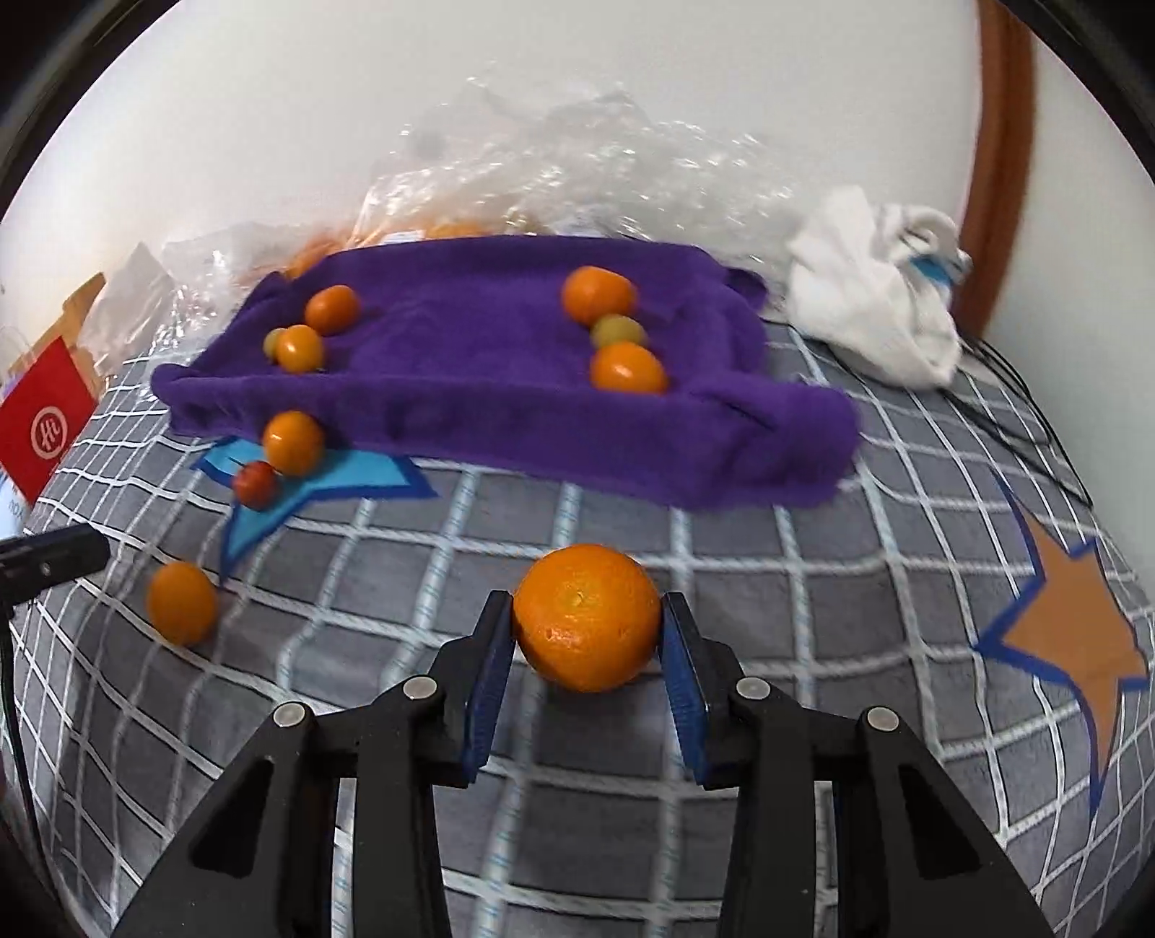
Does sliding the purple fleece towel at x=477, y=361 across to the large round orange mandarin bring it closer to the camera or take it farther from the camera? closer
Would the large round orange mandarin be narrow enough to fit between fingers spread 5.6 cm apart? yes
Judging by the image, which way, down or up, should the large round orange mandarin go to reach the purple fleece towel at x=477, y=361? up
